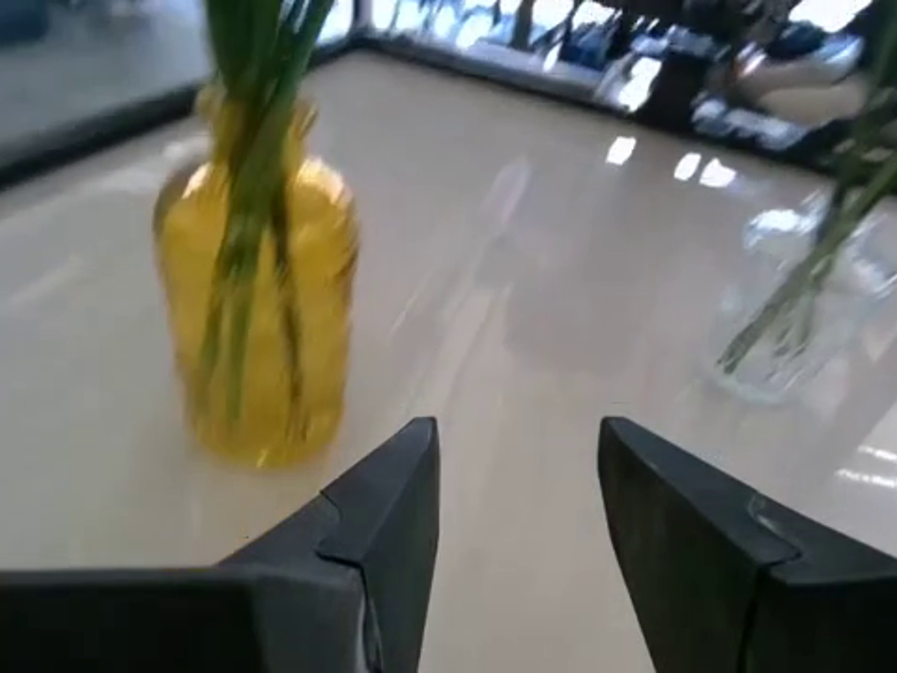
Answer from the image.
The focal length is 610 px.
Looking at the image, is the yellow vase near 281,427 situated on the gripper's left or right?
Left.
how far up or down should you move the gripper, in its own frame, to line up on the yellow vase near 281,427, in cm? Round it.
5 cm down.
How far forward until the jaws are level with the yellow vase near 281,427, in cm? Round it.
10 cm.
